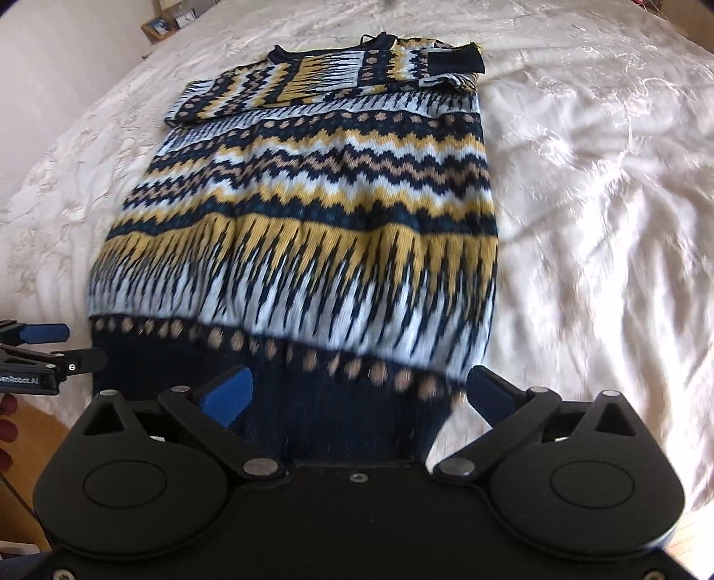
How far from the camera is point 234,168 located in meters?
0.286

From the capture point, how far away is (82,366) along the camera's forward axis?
0.177 metres

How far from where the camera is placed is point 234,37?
0.557 m

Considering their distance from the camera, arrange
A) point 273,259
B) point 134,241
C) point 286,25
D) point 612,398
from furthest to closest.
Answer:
point 286,25
point 134,241
point 273,259
point 612,398

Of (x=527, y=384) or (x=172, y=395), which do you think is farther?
(x=527, y=384)

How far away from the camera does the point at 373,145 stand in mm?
258

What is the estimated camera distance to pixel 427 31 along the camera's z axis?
1.250 feet

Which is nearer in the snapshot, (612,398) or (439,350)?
(612,398)

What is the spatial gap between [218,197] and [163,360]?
0.143 metres

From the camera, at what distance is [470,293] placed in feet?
0.616

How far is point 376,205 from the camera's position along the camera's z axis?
22.5cm

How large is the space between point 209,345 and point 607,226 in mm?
302

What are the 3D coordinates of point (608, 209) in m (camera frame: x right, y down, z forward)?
(0.191, -0.066, 0.199)

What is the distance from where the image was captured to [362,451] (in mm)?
177

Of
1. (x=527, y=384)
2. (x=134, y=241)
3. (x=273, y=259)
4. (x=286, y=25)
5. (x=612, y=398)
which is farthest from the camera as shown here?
(x=286, y=25)

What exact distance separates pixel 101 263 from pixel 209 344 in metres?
0.183

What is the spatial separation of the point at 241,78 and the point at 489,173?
38.1 centimetres

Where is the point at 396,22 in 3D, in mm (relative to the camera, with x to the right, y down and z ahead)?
(57, -461, 419)

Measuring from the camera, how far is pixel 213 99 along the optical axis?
14.07 inches

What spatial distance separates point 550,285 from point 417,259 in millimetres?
89

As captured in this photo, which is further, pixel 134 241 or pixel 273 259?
pixel 134 241

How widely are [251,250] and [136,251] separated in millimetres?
139

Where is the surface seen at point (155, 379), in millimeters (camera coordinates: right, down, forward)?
(-158, 65, 210)
